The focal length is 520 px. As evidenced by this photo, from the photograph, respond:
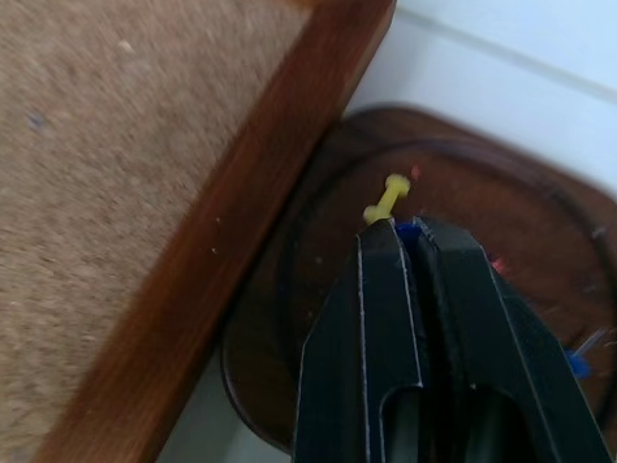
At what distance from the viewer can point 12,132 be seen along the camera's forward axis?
0.129 m

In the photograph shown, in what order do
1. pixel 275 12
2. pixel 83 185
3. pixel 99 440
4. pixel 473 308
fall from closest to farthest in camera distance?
pixel 473 308 → pixel 99 440 → pixel 83 185 → pixel 275 12

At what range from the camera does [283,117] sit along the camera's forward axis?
0.433 ft

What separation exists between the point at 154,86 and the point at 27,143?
1.33 inches

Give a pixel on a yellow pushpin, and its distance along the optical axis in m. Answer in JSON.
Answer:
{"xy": [385, 199], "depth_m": 0.129}

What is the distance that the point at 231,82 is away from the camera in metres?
0.139

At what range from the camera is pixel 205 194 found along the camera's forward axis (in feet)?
0.407

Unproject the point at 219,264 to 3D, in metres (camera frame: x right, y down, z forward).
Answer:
(-0.020, 0.007, 0.118)

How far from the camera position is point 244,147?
12.9 cm

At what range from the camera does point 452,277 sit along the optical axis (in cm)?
7.0

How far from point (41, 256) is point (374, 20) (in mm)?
108

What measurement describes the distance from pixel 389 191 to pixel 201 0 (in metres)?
0.080

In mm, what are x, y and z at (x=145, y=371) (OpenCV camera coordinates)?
(-33, 29, 108)

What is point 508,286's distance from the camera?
0.070m

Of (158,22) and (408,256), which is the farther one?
(158,22)

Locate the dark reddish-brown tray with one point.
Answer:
[579,251]

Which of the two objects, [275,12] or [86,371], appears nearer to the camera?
[86,371]

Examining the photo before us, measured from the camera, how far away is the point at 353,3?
0.484 ft
